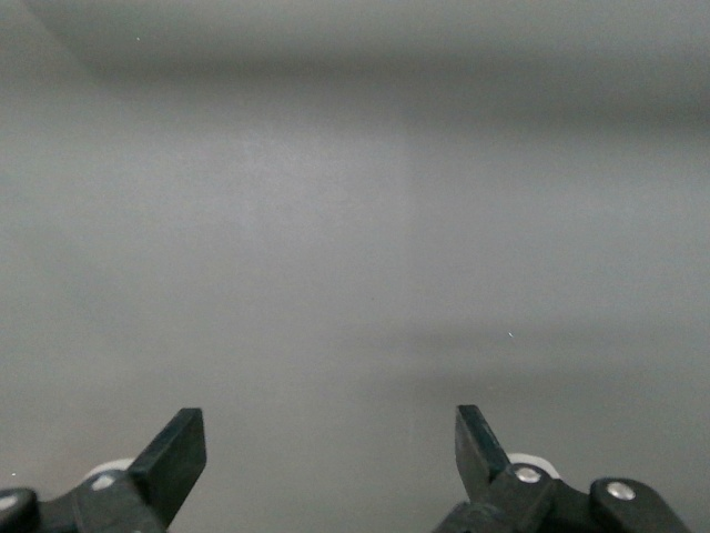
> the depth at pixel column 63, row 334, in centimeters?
59.0 centimeters
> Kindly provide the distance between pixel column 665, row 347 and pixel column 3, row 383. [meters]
0.913 meters
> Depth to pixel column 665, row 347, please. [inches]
22.7 inches
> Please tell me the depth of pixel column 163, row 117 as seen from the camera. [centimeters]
56.4 centimeters
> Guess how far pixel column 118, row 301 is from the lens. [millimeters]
585 millimeters
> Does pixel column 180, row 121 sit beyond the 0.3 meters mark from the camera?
yes
